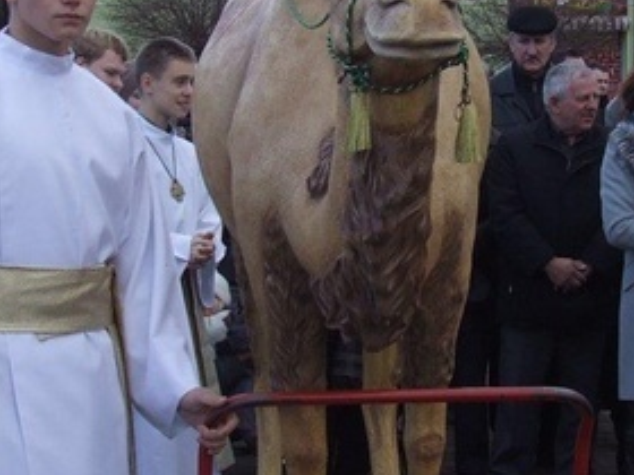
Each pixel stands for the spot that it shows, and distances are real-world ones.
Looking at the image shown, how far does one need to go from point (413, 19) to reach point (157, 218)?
98 centimetres

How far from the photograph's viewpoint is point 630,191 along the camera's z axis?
6.77m

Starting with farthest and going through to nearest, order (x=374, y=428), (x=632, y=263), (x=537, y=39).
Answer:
1. (x=537, y=39)
2. (x=632, y=263)
3. (x=374, y=428)

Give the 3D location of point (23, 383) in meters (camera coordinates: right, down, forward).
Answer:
(-0.72, 0.36, 3.76)

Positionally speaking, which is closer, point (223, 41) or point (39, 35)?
point (39, 35)

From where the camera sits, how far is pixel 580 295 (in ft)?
23.8

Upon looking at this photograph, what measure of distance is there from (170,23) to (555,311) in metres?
22.9

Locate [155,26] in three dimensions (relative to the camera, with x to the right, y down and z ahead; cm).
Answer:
(-312, -410, 2946)

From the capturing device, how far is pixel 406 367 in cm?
467

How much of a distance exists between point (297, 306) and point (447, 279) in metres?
0.48

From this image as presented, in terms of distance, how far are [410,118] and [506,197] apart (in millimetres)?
3630

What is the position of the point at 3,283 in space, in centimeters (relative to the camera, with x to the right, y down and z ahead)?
(-79, 12, 383)

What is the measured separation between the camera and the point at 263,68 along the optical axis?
490cm

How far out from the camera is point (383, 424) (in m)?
4.99

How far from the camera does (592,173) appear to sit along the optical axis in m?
7.42

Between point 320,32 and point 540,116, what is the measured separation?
346 cm

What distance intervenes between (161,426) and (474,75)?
1506 mm

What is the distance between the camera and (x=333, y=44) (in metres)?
3.86

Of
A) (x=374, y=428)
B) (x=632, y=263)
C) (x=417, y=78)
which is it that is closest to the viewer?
(x=417, y=78)

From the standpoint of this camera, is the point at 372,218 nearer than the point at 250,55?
Yes

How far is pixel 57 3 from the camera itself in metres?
3.85

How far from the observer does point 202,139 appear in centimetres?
571
